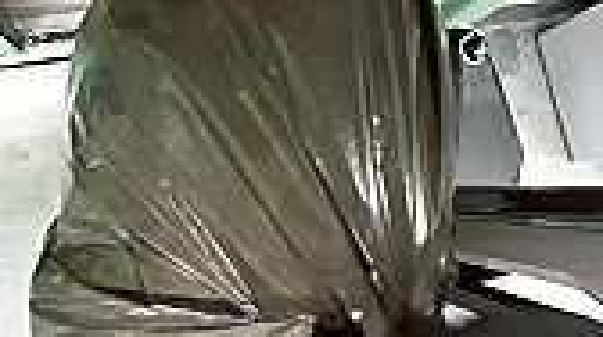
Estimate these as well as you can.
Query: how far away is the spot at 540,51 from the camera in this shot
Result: 104.5cm
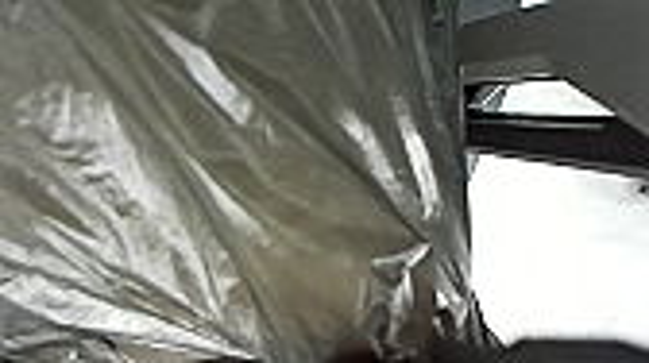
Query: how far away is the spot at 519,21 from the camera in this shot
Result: 16.2cm
